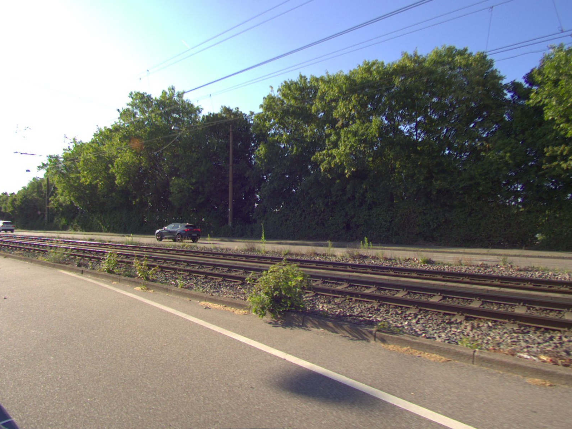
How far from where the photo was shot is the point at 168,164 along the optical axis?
41058mm

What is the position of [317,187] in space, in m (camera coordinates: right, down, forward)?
(2.64, -2.28, 31.00)

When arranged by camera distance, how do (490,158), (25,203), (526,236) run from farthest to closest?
1. (25,203)
2. (490,158)
3. (526,236)

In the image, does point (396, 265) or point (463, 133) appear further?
point (463, 133)

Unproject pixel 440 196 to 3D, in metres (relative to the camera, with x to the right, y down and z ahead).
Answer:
(10.67, -1.26, 25.73)

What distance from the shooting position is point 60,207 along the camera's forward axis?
61751mm

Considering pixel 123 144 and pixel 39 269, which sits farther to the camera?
pixel 123 144

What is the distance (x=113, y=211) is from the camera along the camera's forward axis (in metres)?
51.1

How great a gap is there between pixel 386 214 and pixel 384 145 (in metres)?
5.04

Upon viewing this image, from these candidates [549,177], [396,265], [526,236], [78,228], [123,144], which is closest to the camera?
[396,265]

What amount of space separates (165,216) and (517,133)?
36157mm

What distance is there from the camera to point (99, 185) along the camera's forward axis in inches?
1936

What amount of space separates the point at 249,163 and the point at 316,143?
11.3 meters

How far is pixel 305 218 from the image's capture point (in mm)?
32477

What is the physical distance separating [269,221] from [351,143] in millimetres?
11294

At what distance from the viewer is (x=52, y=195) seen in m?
67.4

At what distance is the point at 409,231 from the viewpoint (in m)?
26.9

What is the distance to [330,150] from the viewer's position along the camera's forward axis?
28.7 metres

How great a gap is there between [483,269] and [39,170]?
64.4 m

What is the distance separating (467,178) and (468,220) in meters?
2.80

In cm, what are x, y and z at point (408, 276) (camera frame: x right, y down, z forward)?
(308, 152, 933)

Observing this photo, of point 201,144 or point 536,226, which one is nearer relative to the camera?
point 536,226

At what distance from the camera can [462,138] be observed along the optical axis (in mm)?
25190
